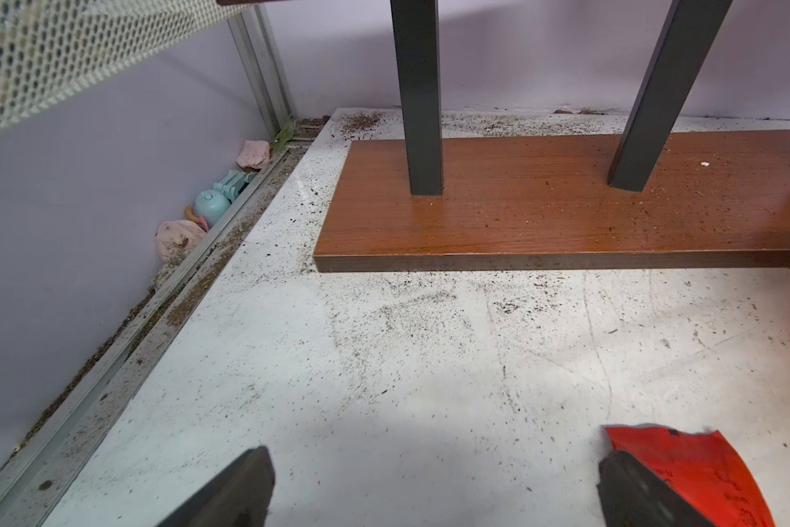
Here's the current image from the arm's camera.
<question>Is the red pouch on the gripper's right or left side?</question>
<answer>Right.</answer>
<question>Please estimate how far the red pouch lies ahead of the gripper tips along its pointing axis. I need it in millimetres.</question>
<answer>34 mm.</answer>
